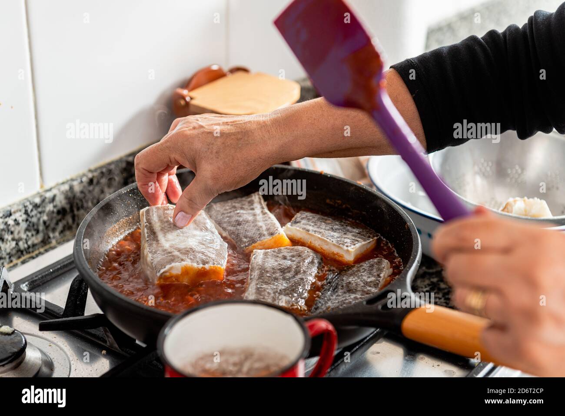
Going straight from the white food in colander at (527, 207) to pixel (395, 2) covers 0.298 meters.
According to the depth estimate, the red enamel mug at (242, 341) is 0.576 meters from the camera.
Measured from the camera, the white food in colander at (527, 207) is 0.929 meters away.
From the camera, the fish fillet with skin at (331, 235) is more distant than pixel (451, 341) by 0.203 meters.
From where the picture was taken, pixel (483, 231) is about 0.550 meters away.
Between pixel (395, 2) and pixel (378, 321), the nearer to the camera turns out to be pixel (378, 321).
